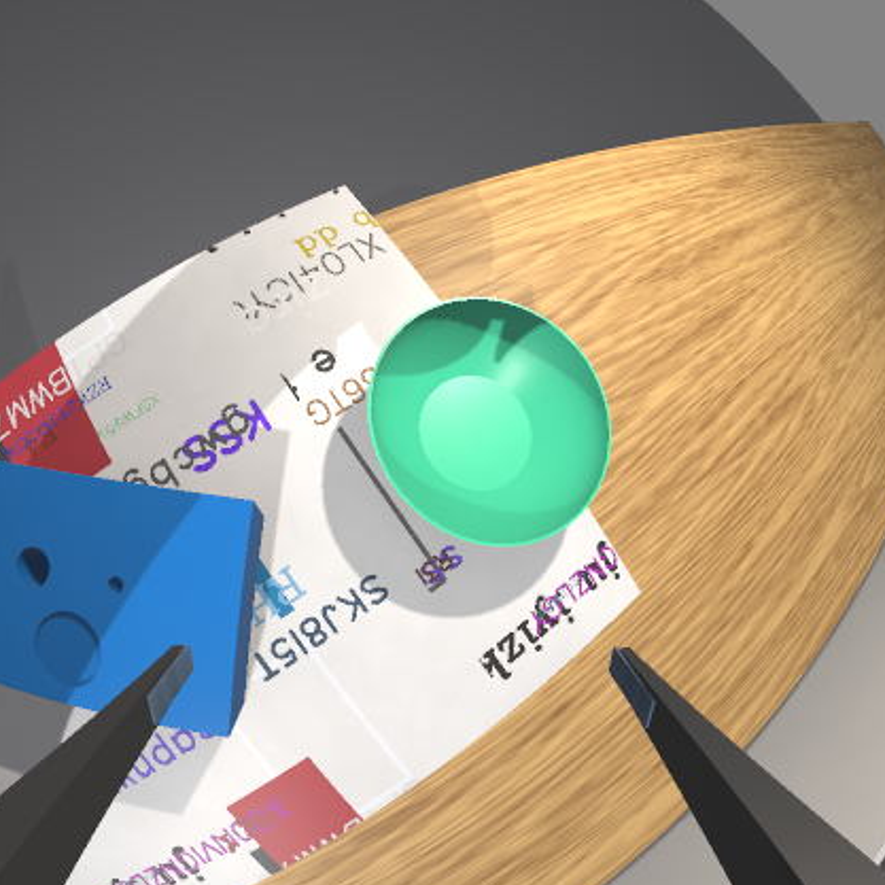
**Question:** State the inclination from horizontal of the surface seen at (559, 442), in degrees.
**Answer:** 39 degrees

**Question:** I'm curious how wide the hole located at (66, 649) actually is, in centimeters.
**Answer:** 4 centimetres

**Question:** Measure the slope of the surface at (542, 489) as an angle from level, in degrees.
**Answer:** 40 degrees

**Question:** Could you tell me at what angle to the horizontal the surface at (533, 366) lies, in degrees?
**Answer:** 42 degrees

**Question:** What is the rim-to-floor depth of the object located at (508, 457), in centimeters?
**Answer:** 4 centimetres

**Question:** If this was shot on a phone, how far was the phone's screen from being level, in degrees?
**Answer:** 21 degrees

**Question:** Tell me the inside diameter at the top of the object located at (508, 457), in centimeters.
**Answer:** 14 centimetres

